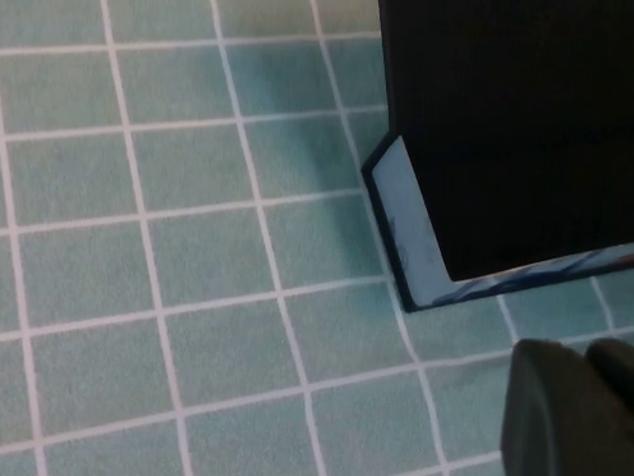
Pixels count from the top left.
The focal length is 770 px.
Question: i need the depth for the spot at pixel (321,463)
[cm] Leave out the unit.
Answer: 28.4

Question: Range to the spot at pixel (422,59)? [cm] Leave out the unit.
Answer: 30.5

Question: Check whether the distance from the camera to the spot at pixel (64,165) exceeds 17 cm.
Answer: yep

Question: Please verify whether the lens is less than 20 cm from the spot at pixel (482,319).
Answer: nope

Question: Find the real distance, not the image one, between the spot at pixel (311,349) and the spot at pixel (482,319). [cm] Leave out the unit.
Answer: 7.6

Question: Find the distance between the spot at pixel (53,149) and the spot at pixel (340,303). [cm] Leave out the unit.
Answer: 12.9

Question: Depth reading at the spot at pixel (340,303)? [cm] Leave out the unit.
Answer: 31.0

